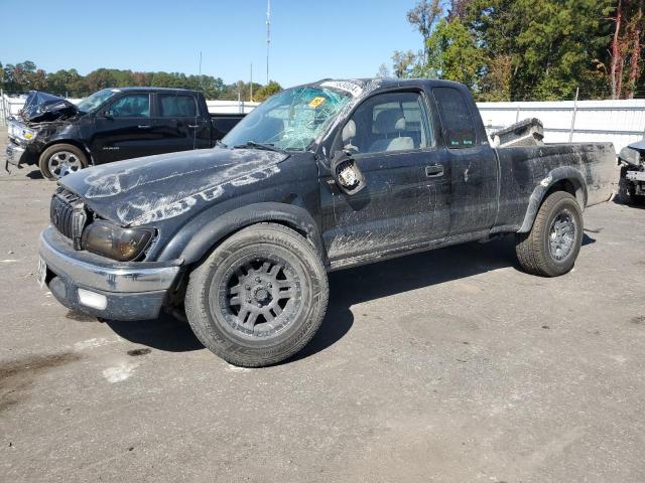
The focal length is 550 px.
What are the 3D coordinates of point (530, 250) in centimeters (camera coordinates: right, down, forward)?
(198, 8, 519)

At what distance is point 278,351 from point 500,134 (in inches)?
153

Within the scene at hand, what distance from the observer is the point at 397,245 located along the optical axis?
415 centimetres

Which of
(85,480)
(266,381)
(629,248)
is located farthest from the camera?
(629,248)

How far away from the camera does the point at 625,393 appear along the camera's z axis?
3.14 meters

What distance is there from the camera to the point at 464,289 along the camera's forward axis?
5.00 metres

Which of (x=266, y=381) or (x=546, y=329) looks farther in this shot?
(x=546, y=329)

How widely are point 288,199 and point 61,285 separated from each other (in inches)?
59.1

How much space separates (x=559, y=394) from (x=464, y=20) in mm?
44462

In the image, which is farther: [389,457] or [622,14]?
[622,14]

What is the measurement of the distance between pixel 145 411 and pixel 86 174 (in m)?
1.73

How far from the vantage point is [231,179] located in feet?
11.1

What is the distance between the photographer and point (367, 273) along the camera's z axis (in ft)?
17.9

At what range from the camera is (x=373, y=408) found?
116 inches

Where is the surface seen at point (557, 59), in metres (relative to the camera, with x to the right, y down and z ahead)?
(15.95, -12.33, 37.03)

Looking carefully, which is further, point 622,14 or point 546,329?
point 622,14

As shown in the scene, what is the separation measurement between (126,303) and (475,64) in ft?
135

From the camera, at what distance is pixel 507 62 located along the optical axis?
127 feet

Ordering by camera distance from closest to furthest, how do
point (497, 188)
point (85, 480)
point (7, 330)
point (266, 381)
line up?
point (85, 480) < point (266, 381) < point (7, 330) < point (497, 188)

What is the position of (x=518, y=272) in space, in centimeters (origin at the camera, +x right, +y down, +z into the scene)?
(199, 31, 556)

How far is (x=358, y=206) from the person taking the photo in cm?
387

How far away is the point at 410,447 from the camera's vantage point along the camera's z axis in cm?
262

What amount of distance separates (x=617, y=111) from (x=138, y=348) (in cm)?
1796
